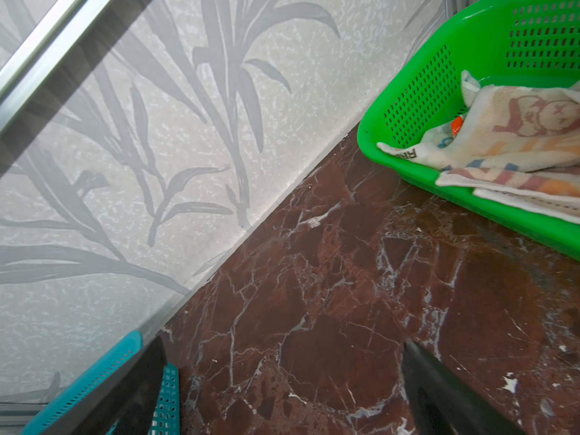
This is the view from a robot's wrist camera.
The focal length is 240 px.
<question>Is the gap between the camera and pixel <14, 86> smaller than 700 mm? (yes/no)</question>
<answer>Yes</answer>
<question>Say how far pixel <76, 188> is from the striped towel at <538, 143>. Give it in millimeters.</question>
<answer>The striped towel at <538, 143> lies at a distance from pixel <76, 188> of about 592 mm.</answer>
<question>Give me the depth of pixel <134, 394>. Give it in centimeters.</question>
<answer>Pixel <134, 394> lies at roughly 7.6 cm from the camera.</answer>
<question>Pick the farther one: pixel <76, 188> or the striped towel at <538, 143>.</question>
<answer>Between pixel <76, 188> and the striped towel at <538, 143>, the one lying at greater depth is pixel <76, 188>.</answer>
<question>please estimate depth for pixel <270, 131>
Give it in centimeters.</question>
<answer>From the viewpoint of this photo, pixel <270, 131> is 47.4 cm away.</answer>
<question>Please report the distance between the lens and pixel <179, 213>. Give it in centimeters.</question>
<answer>Looking through the camera, pixel <179, 213> is about 47.0 cm away.</answer>
